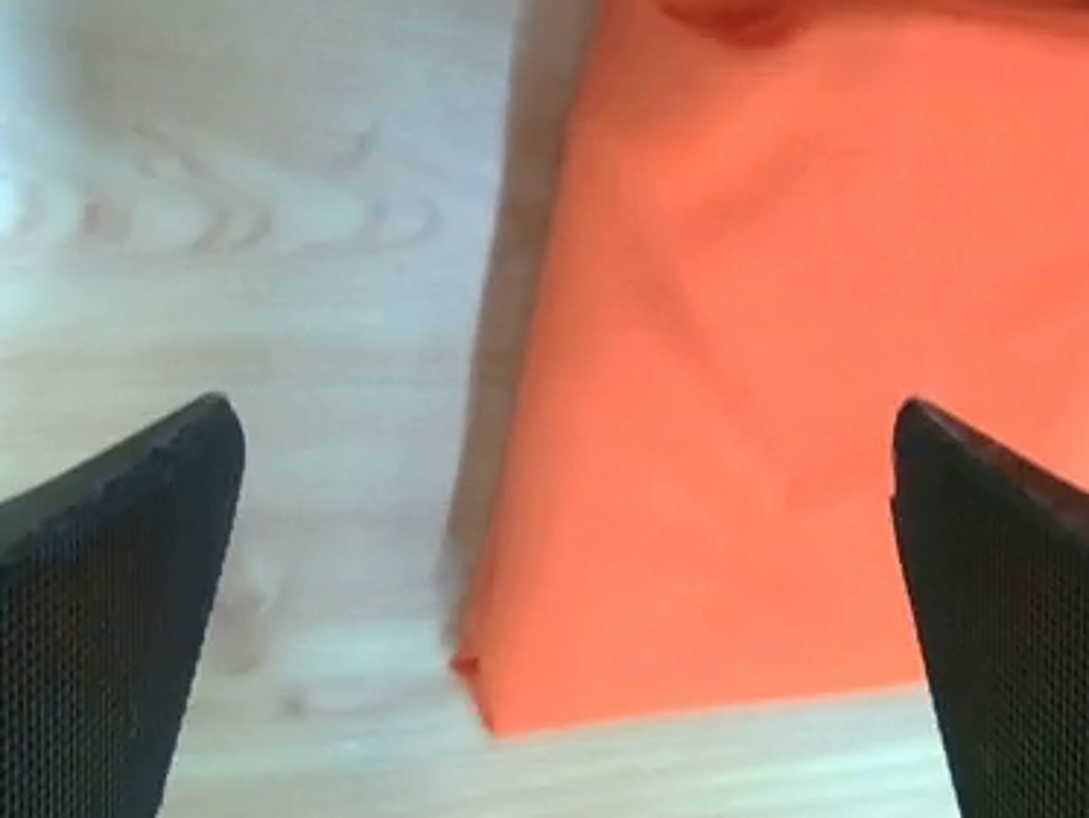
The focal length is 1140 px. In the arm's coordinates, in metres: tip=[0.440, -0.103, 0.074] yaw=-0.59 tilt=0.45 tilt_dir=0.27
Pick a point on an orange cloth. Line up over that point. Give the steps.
Orange cloth: at (1034, 80)
Where the gripper would land: (455, 216)
Offset right in the picture ≈ 0.102 m
Offset up in the picture ≈ 0.022 m
Picture right, in the arm's axes = (cos(yaw), sin(yaw)) = (cos(-0.59), sin(-0.59)) = (0.831, -0.556)
Picture up, in the arm's axes = (-sin(yaw), cos(yaw)) = (0.556, 0.831)
Move = offset right × picture right + offset up × picture up = 0.102 × (0.831, -0.556) + 0.022 × (0.556, 0.831) = (0.097, -0.038) m
Target = tip + move = (0.440, -0.103) + (0.097, -0.038) = (0.537, -0.141) m
Length of the move = √(0.097² + (-0.038)²) = 0.104 m
Already lined up (within 0.02 m)? 0.104 ≥ 0.02, so no
